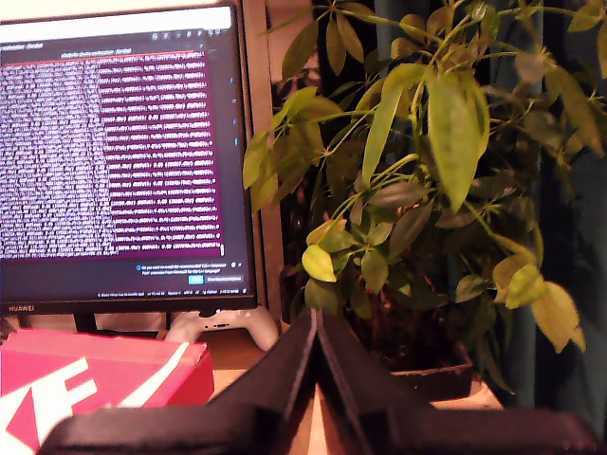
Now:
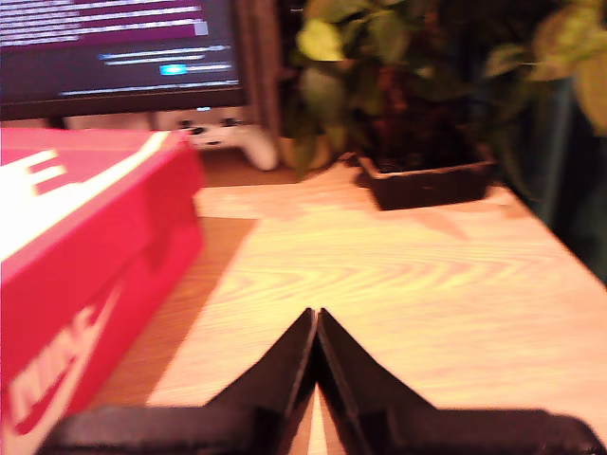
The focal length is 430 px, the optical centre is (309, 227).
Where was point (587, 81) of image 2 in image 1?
[539, 311]
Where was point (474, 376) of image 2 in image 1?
out of view
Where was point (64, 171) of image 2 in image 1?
[100, 388]
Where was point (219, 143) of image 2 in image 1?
[227, 325]
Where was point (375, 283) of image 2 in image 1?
out of view
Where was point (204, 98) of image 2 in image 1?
[220, 302]
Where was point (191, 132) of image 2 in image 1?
[202, 316]
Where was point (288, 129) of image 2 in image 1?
[288, 317]
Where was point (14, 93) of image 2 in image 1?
[57, 292]
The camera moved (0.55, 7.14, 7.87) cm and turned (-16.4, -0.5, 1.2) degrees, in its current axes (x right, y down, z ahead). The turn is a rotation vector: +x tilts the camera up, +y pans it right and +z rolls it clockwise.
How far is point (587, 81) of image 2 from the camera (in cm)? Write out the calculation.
In image 1: (539, 311)
Lens distortion: small
Without the rotation = (539, 311) rotated by (16.4, 0.5, -1.2) degrees = (541, 182)
Disparity in y = 182 - 81 = 101 px
Pixels from centre = 182 - 227 = -45 px
Depth = (focal length * move down - pixels from centre * move ahead) / disparity = (430 * 7.14 - (-45) * 7.87) / 101 = (3070.2 - (-354.15)) / 101 = 3424.35 / 101 = 33.9 cm
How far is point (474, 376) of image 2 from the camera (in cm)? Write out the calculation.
In image 1: out of view, so can't triangulate
Depth ≈ 26.6 cm
